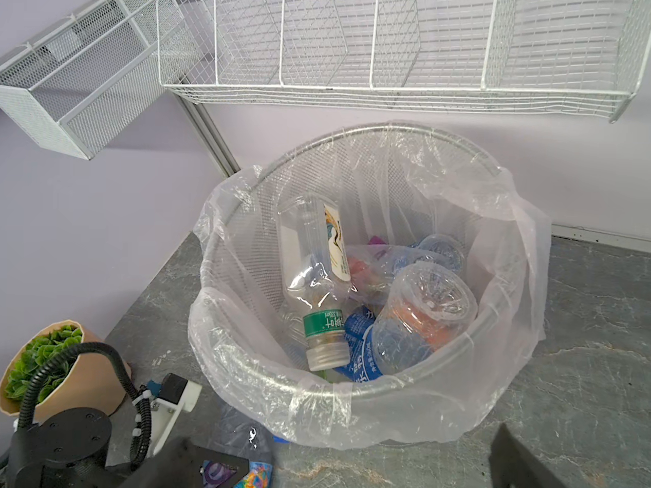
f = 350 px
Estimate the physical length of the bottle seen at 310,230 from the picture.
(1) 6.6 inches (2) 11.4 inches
(1) 6.6 inches
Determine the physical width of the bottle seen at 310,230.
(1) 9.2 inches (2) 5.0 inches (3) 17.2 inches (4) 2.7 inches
(4) 2.7 inches
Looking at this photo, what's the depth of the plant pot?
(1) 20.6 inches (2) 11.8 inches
(1) 20.6 inches
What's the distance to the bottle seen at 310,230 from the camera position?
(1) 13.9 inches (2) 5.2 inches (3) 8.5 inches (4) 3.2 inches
(1) 13.9 inches
